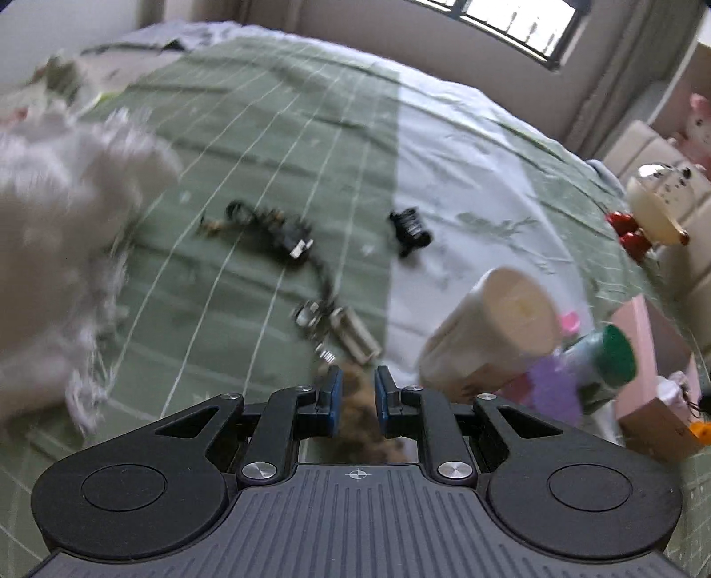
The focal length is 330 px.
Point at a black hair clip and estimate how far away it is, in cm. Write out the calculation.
Pixel: (411, 227)
Edges: (395, 235), (426, 226)
Span in pixels = sqrt((426 - 395)^2 + (235 - 226)^2) = 32 px
Physical span: about 3.5 cm
Distance = focal length * physical span / span in pixels = 330 * 3.5 / 32 = 36.1 cm
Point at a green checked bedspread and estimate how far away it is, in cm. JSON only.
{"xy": [275, 133], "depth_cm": 41.9}
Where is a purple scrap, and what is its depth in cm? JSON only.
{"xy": [551, 392], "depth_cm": 24.3}
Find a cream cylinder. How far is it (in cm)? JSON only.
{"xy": [497, 328], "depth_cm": 19.2}
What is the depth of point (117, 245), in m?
0.208
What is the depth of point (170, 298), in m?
0.238
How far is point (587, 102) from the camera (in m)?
1.356
